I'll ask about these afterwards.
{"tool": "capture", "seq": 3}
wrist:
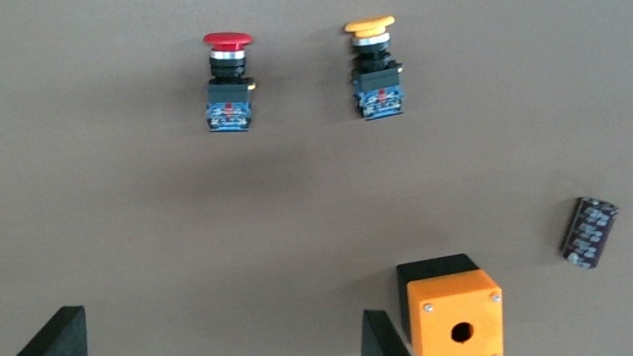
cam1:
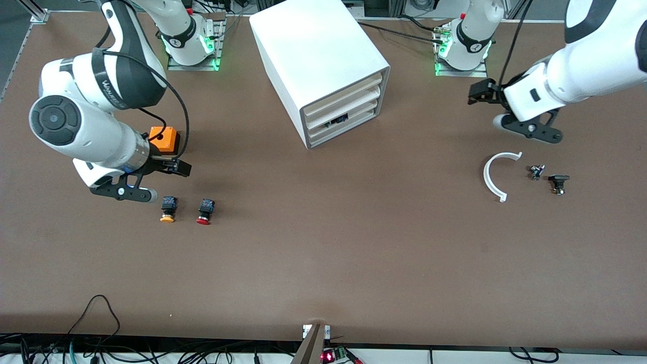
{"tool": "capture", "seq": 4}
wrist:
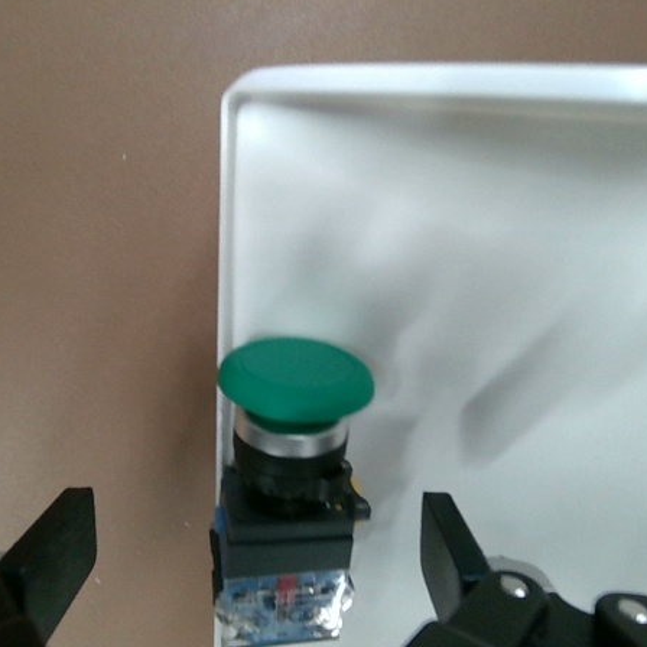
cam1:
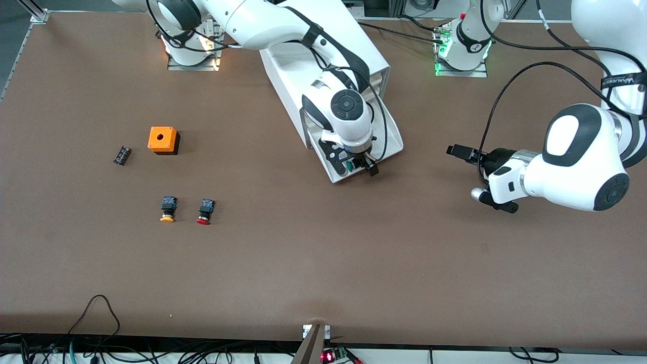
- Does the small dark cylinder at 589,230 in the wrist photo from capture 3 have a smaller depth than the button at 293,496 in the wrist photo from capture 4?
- No.
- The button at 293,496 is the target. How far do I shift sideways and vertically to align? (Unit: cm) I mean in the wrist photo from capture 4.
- 0.9 cm right, then 1.0 cm up.
